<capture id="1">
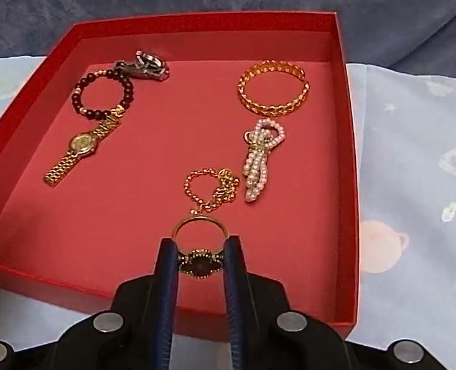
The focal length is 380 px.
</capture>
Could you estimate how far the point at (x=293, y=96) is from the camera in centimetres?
29 cm

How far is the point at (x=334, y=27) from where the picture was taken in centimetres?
28 cm

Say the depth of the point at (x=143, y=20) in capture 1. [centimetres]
30 cm

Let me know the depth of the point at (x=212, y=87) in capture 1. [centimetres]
31 cm

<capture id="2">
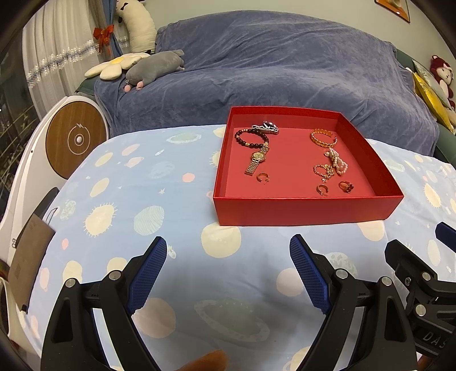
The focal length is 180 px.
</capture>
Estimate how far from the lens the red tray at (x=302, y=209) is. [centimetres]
17 cm

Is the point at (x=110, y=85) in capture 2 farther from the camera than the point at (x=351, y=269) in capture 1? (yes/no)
yes

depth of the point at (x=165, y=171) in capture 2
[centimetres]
28 cm

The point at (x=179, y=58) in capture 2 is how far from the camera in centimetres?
94 cm

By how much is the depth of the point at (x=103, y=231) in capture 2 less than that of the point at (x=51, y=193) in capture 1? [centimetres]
5 cm

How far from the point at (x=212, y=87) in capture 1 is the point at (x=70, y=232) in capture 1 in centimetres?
16 cm

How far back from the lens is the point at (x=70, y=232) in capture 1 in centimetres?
24 cm

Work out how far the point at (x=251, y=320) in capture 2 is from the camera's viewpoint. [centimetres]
13 cm

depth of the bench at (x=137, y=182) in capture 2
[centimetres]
27 cm

